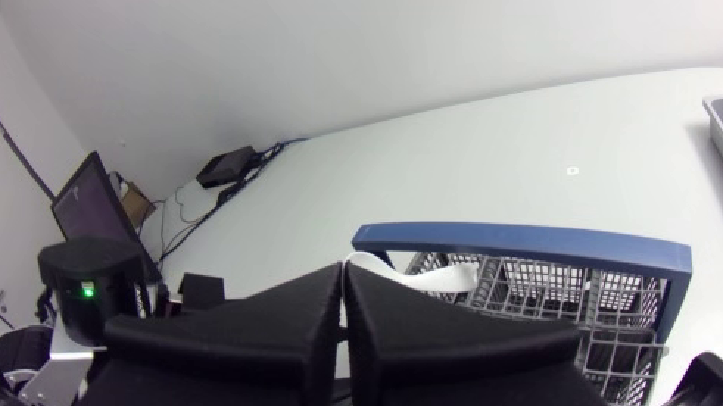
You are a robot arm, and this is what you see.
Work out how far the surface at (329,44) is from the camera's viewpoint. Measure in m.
Close to 0.707 metres.
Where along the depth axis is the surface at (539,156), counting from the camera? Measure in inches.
Close to 18.7 inches.
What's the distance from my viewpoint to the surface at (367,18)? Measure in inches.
It's 24.8 inches away.
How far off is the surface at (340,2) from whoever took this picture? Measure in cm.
About 61.8 centimetres from the camera.
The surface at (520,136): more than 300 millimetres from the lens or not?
Yes.
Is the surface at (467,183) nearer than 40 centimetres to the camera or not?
No.
